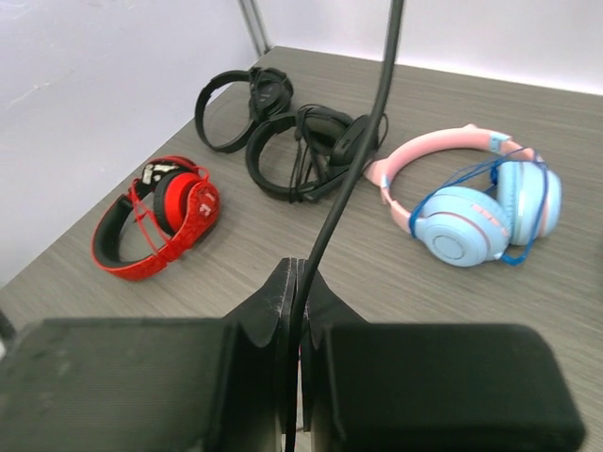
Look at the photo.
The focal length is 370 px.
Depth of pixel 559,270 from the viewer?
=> Looking through the camera, pixel 559,270 is about 374 millimeters away.
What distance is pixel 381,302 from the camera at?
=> The depth at pixel 381,302 is 400 millimeters.
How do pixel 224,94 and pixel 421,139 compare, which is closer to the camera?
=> Of pixel 421,139 and pixel 224,94, the one nearer the lens is pixel 421,139.
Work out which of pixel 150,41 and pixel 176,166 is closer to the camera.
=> Between pixel 150,41 and pixel 176,166, the one more in the foreground is pixel 176,166.
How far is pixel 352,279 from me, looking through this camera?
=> The distance from the camera to pixel 352,279 is 425 millimeters.
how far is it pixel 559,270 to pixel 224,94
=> The estimated distance from pixel 224,94 to pixel 559,270 is 636 millimeters.
